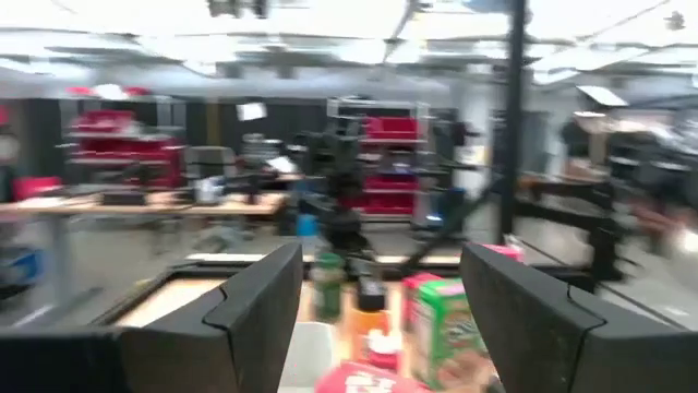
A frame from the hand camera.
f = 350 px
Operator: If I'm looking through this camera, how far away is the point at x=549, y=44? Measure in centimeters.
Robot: 387.3 centimeters
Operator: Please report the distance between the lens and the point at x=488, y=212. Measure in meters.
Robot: 0.768 meters
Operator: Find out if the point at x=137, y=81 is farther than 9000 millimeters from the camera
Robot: No
